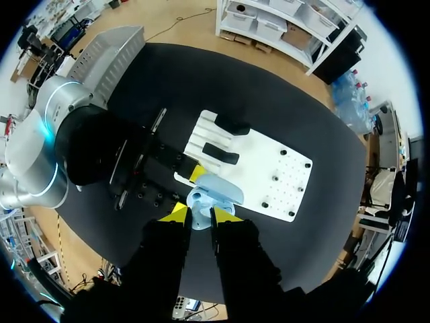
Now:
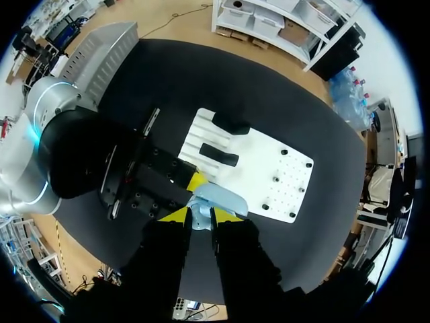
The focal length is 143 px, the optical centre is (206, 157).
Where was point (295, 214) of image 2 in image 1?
[294, 213]
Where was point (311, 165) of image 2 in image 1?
[310, 165]
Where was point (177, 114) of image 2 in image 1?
[182, 116]
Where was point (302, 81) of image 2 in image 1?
[304, 85]
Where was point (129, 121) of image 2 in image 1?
[136, 121]
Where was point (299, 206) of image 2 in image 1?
[299, 205]
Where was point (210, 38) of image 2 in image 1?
[214, 42]
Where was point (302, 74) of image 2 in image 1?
[304, 78]
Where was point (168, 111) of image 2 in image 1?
[173, 112]
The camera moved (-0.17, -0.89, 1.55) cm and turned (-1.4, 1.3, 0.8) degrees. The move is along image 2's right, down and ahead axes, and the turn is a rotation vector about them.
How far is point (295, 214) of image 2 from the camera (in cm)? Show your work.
Match in image 1: (294, 213)
Lens distortion: too large to triangulate
Estimated depth ≈ 25.4 cm
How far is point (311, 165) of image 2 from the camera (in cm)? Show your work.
Match in image 1: (310, 165)
Lens distortion: too large to triangulate
Estimated depth ≈ 26.1 cm
